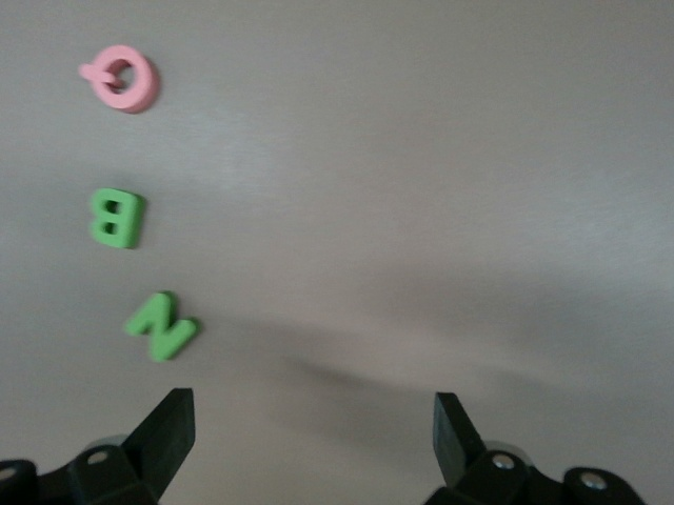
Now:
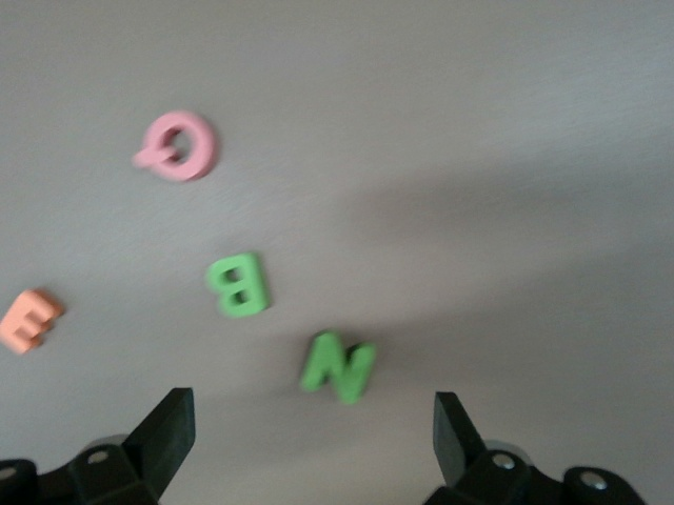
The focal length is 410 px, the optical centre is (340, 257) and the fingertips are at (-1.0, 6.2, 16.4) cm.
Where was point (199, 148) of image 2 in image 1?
[137, 89]
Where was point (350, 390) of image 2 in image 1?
[160, 350]
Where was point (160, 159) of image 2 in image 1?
[102, 80]
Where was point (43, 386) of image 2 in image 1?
out of view
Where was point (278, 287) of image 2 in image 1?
[147, 236]
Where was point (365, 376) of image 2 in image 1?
[179, 345]
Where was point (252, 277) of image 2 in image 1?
[128, 216]
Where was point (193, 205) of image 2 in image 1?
[112, 132]
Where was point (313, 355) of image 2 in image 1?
[144, 306]
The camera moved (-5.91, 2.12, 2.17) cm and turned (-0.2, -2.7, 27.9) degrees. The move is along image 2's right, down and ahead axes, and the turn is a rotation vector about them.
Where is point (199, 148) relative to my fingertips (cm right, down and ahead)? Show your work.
In image 1: (137, 89)
Lens distortion: small
With the camera's turn undone = (137, 89) rotated by (0.2, 2.7, -27.9) degrees = (106, 199)
Disparity in x = 106 - 199 = -93 px
Pixels from centre = 106 - 340 = -234 px
Depth = (focal length * move right - pixels from centre * move ahead) / disparity = (410 * (-5.91) - (-234) * 2.17) / (-93) = (-2423.1 - (-507.78)) / (-93) = -1915.32 / (-93) = 20.6 cm
Right of the camera = (x - centre x) * depth / focal length = (199 - 340) * 20.6 / 410 = -7.1 cm
Down from the camera = (y - centre y) * depth / focal length = (148 - 257) * 20.6 / 410 = -5.5 cm
Offset = (right, down, depth) - fingertips = (-7.1, -5.5, 20.6) - (-1.0, 6.2, 16.4) = (-6.1, -11.7, 4.2) cm
Would the fingertips close on that exact spot? no
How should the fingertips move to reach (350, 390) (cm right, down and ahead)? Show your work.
In image 1: (160, 350)
Lens distortion: small
With the camera's turn undone = (160, 350) rotated by (0.2, 2.7, -27.9) degrees = (244, 415)
Disparity in x = 244 - 350 = -106 px
Pixels from centre = 244 - 340 = -96 px
Depth = (focal length * move right - pixels from centre * move ahead) / disparity = (410 * (-5.91) - (-96) * 2.17) / (-106) = (-2423.1 - (-208.32)) / (-106) = -2214.78 / (-106) = 20.9 cm
Right of the camera = (x - centre x) * depth / focal length = (350 - 340) * 20.9 / 410 = 0.5 cm
Down from the camera = (y - centre y) * depth / focal length = (390 - 257) * 20.9 / 410 = 6.8 cm
Offset = (right, down, depth) - fingertips = (0.5, 6.8, 20.9) - (-1.0, 6.2, 16.4) = (1.5, 0.6, 4.5) cm
Would the fingertips close on that exact spot? no
